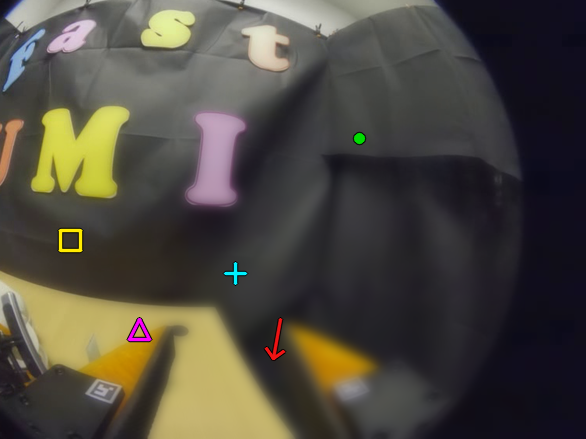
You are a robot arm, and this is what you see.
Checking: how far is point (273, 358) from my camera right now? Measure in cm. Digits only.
95.2

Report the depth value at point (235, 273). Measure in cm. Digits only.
79.3

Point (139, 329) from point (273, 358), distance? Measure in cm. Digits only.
68.9

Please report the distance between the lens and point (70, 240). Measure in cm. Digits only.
50.5

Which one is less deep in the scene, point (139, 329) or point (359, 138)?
point (139, 329)

